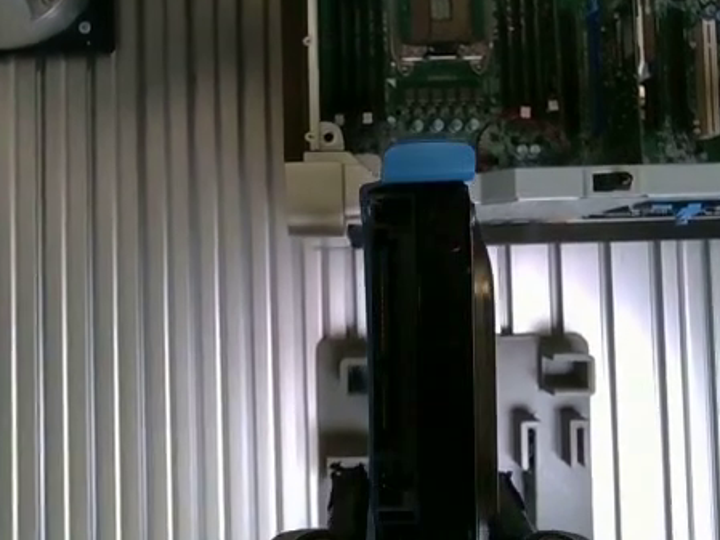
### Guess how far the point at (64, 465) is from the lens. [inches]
Depth: 19.2in.

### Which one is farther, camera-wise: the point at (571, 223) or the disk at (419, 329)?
I'd go with the point at (571, 223).

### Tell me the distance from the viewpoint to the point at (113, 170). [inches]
Roughly 19.3in.

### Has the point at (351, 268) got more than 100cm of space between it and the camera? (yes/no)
no

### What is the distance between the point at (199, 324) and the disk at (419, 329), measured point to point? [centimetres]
Approximately 39.5cm.

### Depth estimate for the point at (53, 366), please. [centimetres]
48.9cm.

